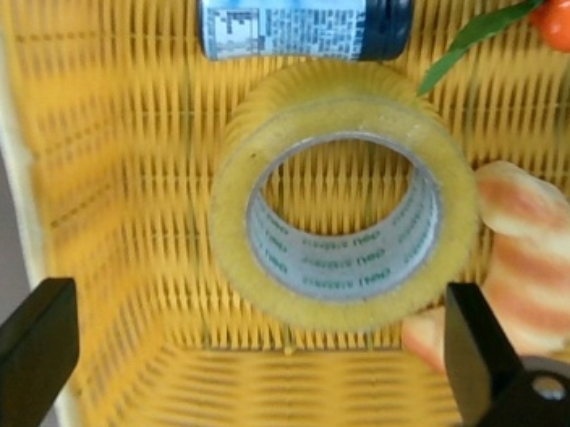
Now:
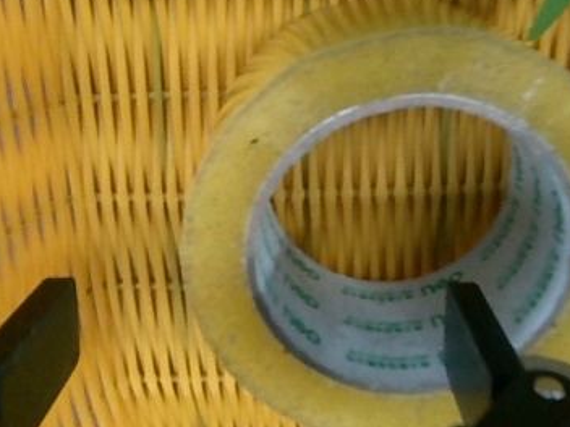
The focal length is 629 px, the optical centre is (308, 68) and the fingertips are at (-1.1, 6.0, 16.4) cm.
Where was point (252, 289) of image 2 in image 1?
[248, 239]
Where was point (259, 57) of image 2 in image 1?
[255, 96]
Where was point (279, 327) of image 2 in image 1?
[263, 262]
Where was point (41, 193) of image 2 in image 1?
[109, 174]
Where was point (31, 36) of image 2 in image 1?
[107, 76]
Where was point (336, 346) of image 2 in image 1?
[296, 274]
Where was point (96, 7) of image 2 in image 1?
[148, 57]
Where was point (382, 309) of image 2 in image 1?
[327, 253]
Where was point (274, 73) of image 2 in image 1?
[266, 117]
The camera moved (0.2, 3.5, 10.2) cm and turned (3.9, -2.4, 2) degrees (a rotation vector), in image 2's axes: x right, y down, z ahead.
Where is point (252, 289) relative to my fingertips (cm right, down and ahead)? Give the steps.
Match in image 1: (248, 239)
Lens distortion: small
With the camera's turn undone = (248, 239) rotated by (-3.9, 2.4, -2) degrees = (280, 287)
Shift in x = 280 − 252 = 28 px
Pixels from centre = 280 − 308 = -28 px
Depth = (focal length × move right − pixels from centre × move ahead) ÷ shift = (629 × 0.2 − (-28) × 10.2) ÷ 28 = (125.8 − (-285.6)) ÷ 28 = 411.4 ÷ 28 = 14.7 cm
Right of the camera = (x − centre x) × depth ÷ focal length = (252 − 308) × 14.7 ÷ 629 = -1.3 cm
Down from the camera = (y − centre y) × depth ÷ focal length = (289 − 68) × 14.7 ÷ 629 = 5.2 cm
Offset = (right, down, depth) − fingertips = (-1.3, 5.2, 14.7) − (-1.1, 6.0, 16.4) = (-0.2, -0.8, -1.7) cm
Between the fingers? yes
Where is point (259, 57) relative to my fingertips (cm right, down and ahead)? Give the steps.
Match in image 1: (255, 96)
Lens distortion: small
With the camera's turn undone = (255, 96) rotated by (-3.9, 2.4, -2) degrees = (283, 140)
Shift in y = 140 − 57 = 83 px
Pixels from centre = 140 − 68 = 72 px
Depth = (focal length × move down − pixels from centre × move ahead) ÷ shift = (629 × 3.5 − 72 × 10.2) ÷ 83 = (2201.5 − 734.4) ÷ 83 = 1467.1 ÷ 83 = 17.7 cm
Right of the camera = (x − centre x) × depth ÷ focal length = (259 − 308) × 17.7 ÷ 629 = -1.4 cm
Down from the camera = (y − centre y) × depth ÷ focal length = (57 − 68) × 17.7 ÷ 629 = -0.3 cm
Offset = (right, down, depth) − fingertips = (-1.4, -0.3, 17.7) − (-1.1, 6.0, 16.4) = (-0.3, -6.3, 1.3) cm
Between the fingers? no
